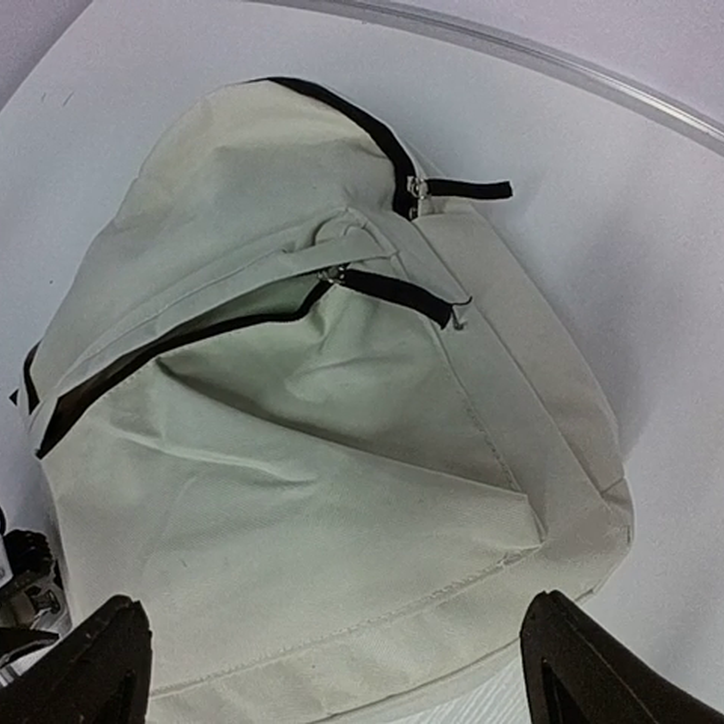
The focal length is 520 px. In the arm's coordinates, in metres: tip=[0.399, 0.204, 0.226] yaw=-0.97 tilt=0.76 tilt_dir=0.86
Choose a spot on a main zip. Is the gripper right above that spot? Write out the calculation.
Main zip: pixel (359, 121)
Spot straight below the gripper: (406, 564)
Offset right in the picture ~ -0.021 m
Offset up in the picture ~ 0.233 m
Picture right, in the arm's axes = (cos(yaw), sin(yaw)) = (cos(-0.97), sin(-0.97)) = (0.565, -0.825)
Picture up, in the arm's axes = (-sin(yaw), cos(yaw)) = (0.825, 0.565)
Move = offset right * picture right + offset up * picture up = -0.021 * (0.565, -0.825) + 0.233 * (0.825, 0.565) = (0.180, 0.149) m
Target = tip + move = (0.399, 0.204) + (0.180, 0.149) = (0.579, 0.353) m
Distance to move = sqrt(0.180**2 + 0.149**2) = 0.234 m
Lined up (within 0.02 m)? 0.234 >= 0.02, so no
